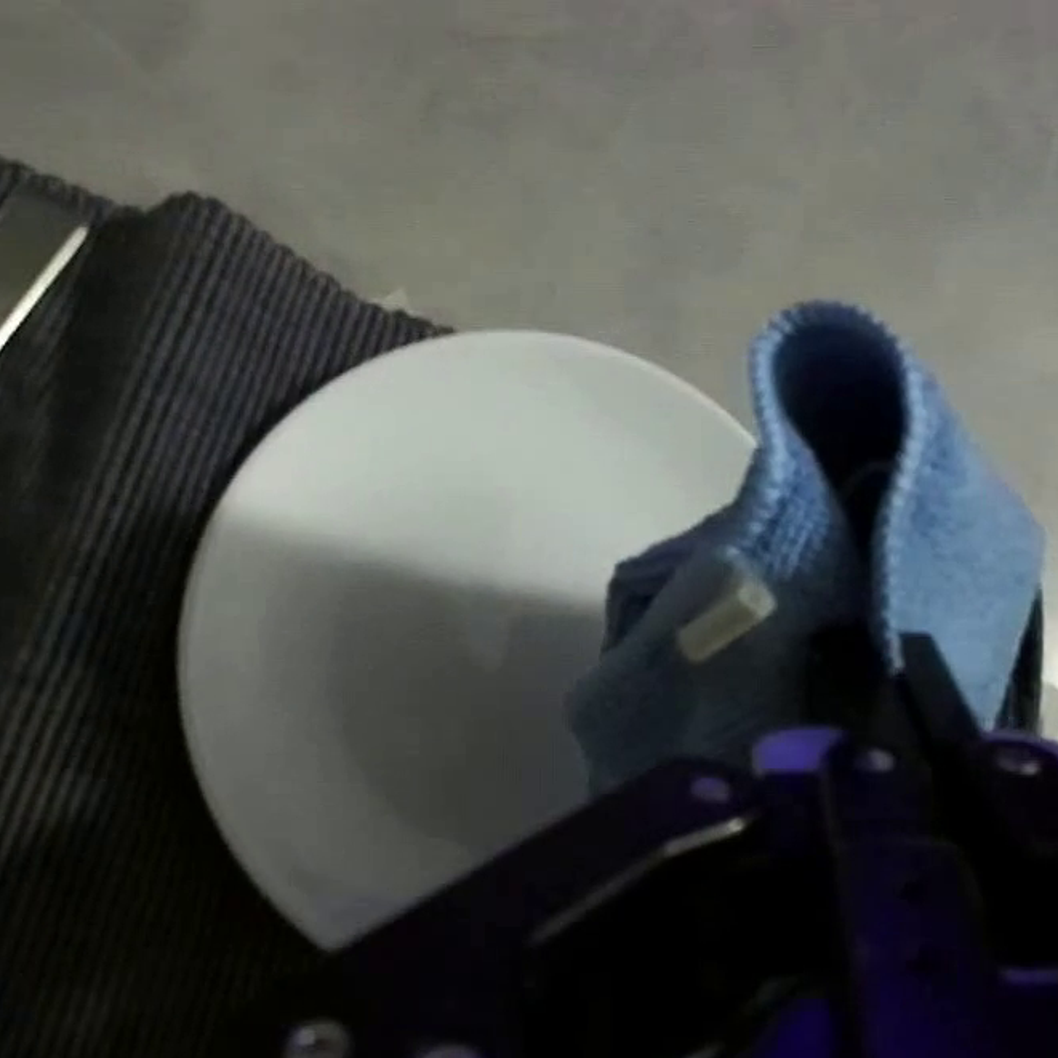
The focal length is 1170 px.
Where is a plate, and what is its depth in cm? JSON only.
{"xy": [501, 458], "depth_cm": 25.6}
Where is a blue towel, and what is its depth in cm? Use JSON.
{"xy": [871, 530], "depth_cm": 16.3}
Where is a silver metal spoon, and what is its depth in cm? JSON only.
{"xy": [31, 242], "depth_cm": 24.2}
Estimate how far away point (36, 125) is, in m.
0.25
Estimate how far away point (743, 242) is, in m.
0.30
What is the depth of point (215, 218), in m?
0.24
